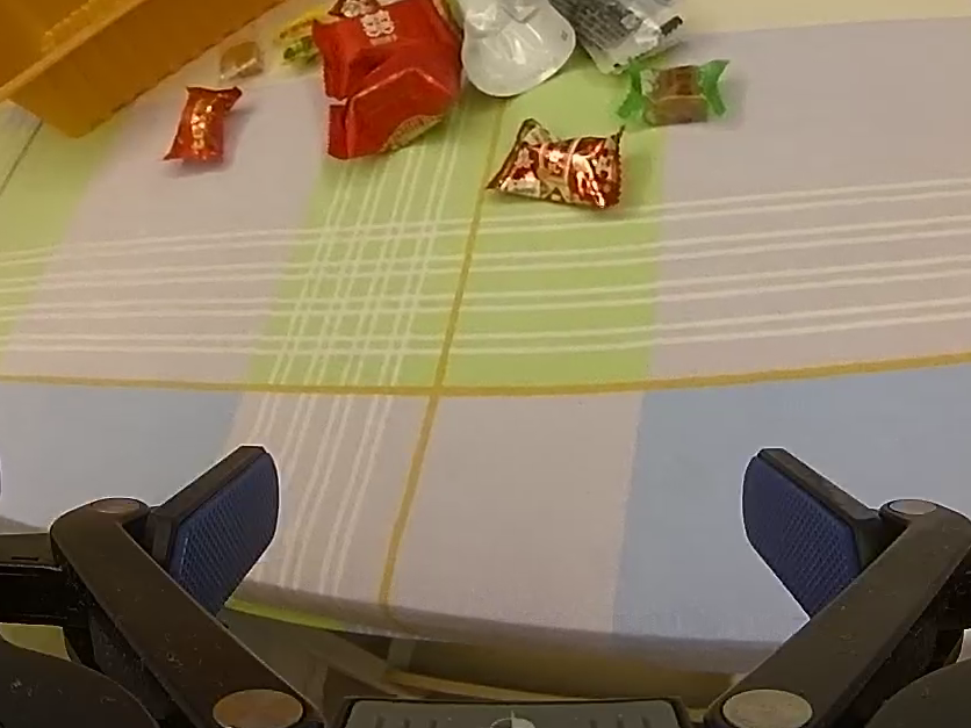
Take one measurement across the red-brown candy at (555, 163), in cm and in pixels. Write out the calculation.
Physical span ~ 4.6 cm
Edges: (505, 157), (622, 172)
Apparent span = sqrt((622 - 505)**2 + (172 - 157)**2) = 118 px
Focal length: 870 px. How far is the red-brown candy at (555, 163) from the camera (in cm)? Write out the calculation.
Distance = focal length * physical span / apparent span = 870 * 4.6 / 118 = 33.9 cm
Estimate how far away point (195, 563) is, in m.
0.095
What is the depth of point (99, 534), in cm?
8.2
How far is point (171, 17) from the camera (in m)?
0.429
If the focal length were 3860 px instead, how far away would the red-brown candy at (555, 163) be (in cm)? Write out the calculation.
Distance = focal length * physical span / apparent span = 3860 * 4.6 / 118 = 150.5 cm
